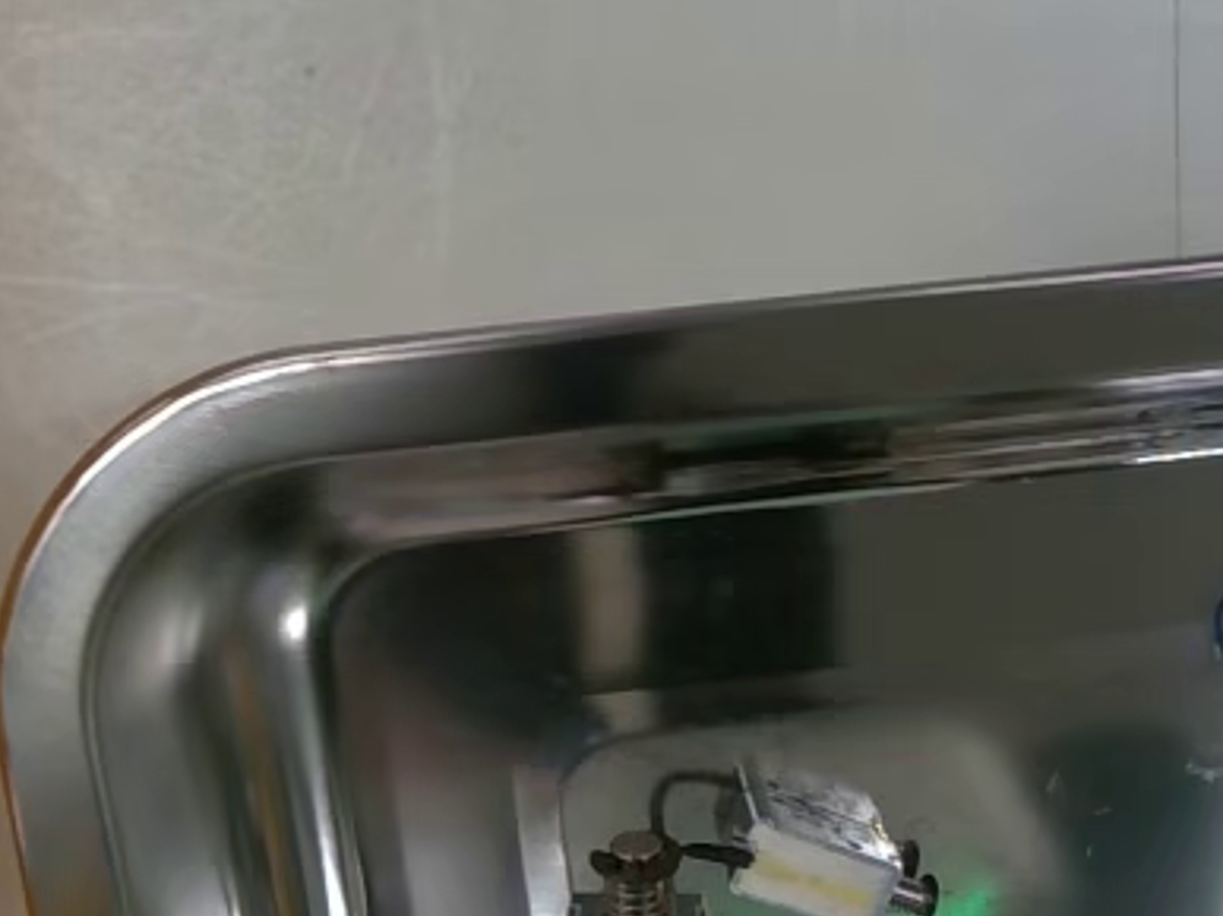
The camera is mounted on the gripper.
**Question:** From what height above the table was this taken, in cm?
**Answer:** Roughly 15.9 centimeters

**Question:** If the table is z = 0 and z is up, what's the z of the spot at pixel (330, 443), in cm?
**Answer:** Roughly 3.1 centimeters

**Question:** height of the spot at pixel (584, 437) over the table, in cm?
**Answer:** Roughly 3.1 centimeters

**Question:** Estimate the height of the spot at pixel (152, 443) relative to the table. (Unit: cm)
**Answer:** Roughly 3.1 centimeters

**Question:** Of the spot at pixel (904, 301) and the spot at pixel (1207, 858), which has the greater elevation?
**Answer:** The spot at pixel (904, 301)

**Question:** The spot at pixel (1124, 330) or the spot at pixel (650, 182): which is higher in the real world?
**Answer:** The spot at pixel (1124, 330)

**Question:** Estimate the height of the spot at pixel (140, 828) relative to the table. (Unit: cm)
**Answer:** Roughly 2.7 centimeters

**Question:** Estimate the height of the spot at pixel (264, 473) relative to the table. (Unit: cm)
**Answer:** Roughly 3.1 centimeters

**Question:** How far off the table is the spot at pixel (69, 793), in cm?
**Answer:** Roughly 3.2 centimeters

